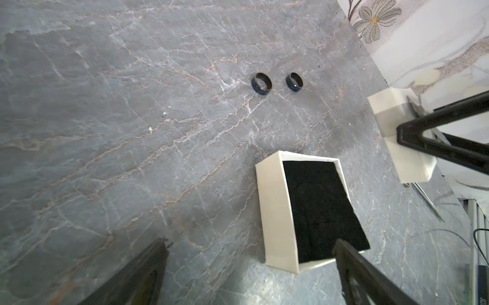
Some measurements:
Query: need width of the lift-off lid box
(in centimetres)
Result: Roughly 7.4 cm.
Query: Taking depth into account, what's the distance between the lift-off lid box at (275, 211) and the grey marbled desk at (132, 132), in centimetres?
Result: Roughly 10.7 cm.
